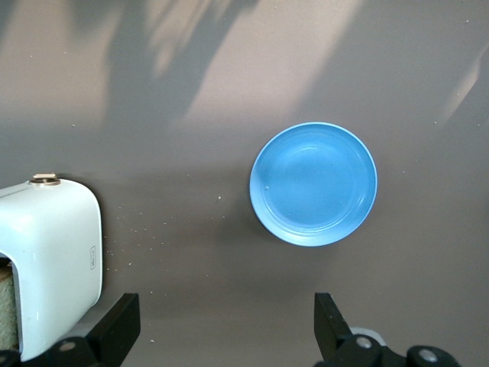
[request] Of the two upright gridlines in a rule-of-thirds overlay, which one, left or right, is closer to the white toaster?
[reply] left
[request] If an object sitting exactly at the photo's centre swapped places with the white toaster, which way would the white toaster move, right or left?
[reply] right
